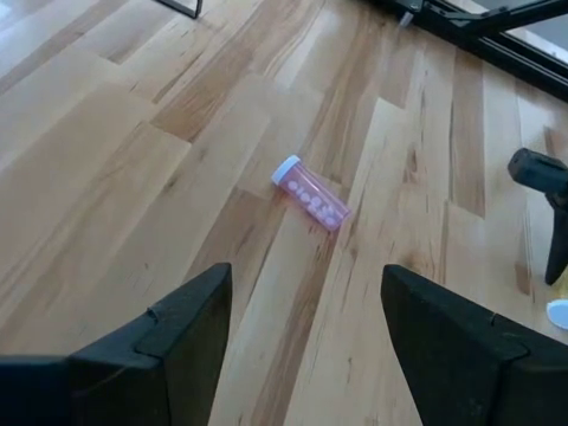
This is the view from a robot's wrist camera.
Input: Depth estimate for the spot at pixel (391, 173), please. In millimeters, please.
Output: approx. 354 mm
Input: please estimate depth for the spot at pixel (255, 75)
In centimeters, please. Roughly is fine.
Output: approx. 37 cm
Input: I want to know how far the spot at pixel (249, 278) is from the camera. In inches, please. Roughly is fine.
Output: approx. 10 in
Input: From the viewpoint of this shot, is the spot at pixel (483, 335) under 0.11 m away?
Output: yep
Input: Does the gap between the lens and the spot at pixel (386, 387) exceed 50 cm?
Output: nope
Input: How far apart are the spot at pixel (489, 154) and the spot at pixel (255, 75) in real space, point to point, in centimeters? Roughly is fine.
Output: approx. 27 cm
